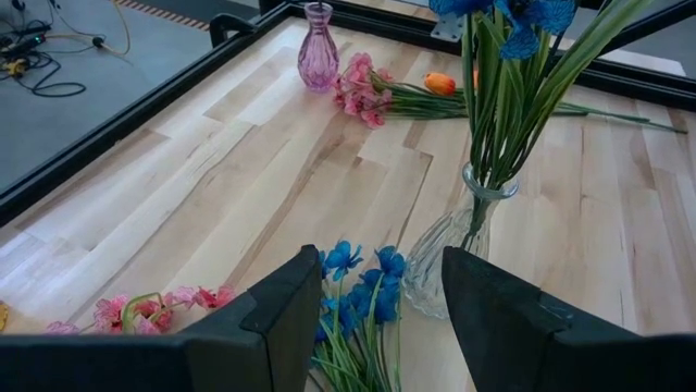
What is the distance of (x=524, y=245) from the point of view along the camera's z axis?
361 millimetres

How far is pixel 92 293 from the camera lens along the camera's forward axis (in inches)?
11.96

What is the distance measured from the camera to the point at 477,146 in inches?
7.81

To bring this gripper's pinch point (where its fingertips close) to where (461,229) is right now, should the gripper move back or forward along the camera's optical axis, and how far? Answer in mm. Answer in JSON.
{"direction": "forward", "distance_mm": 146}

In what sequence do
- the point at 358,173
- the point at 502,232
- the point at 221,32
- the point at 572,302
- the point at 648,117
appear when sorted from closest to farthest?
the point at 572,302
the point at 502,232
the point at 358,173
the point at 648,117
the point at 221,32

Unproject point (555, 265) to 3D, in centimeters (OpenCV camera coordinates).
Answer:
(20.2, 6.5, 34.7)

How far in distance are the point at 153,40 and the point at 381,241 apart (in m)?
2.663

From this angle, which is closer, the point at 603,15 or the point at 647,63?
the point at 603,15

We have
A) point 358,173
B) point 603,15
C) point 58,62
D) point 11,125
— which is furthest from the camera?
point 58,62

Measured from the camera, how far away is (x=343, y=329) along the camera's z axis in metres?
0.270

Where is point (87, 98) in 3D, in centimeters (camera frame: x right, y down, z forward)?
(-144.9, -55.4, 191.5)

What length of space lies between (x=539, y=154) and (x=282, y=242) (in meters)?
0.349

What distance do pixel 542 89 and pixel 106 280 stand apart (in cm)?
36.5

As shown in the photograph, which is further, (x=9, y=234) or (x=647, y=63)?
(x=647, y=63)

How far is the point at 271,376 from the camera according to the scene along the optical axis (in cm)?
6.1

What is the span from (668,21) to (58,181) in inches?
31.48

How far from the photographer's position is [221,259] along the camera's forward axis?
1.093ft

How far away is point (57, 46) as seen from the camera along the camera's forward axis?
2.253m

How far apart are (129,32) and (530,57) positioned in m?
2.995

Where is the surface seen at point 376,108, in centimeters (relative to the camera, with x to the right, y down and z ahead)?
(3.5, -12.6, 48.8)

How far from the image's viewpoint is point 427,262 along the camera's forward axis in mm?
286

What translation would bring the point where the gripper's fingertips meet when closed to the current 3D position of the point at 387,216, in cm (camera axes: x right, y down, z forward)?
(2.9, -0.1, 26.8)

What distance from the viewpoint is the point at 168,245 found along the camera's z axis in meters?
0.340

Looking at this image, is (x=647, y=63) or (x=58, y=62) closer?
(x=647, y=63)

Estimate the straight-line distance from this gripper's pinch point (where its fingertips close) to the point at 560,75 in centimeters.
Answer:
12.5

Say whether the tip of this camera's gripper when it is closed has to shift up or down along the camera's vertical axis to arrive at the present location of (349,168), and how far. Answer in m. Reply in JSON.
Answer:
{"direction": "up", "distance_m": 0.056}

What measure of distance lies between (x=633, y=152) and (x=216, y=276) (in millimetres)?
542
